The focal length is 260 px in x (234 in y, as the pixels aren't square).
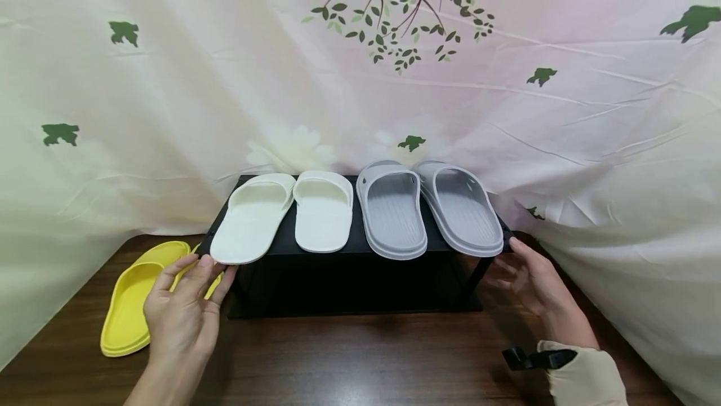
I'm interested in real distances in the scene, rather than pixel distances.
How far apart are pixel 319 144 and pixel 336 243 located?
9.27 inches

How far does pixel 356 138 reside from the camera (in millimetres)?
489

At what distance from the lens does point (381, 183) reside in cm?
49.9

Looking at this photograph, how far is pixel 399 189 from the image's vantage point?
0.481 m

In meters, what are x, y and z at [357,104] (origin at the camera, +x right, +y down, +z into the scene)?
(0.002, -0.182, 0.435)

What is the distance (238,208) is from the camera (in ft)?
1.367

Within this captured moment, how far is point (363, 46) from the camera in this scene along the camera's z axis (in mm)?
358

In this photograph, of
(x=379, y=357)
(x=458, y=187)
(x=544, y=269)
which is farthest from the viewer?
(x=458, y=187)

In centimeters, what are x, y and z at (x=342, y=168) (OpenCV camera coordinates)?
(-2.9, -8.0, 54.0)

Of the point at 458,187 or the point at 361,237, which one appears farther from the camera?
the point at 458,187

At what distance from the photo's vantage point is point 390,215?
409mm

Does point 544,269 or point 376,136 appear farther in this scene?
point 376,136

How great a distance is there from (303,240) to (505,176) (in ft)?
1.345

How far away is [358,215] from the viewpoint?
0.425 m

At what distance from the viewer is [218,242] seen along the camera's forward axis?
35.0 cm

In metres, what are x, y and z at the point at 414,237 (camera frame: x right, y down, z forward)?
(0.080, 0.054, 0.361)

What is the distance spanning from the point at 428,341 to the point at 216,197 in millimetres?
487

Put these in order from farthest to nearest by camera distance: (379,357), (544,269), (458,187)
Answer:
(458,187) → (379,357) → (544,269)

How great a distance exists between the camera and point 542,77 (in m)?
0.417

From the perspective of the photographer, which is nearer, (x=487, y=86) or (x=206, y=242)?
(x=206, y=242)

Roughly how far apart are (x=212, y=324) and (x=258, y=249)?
105 mm

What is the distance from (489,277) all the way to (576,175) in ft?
0.832

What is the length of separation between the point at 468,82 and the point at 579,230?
0.359 meters
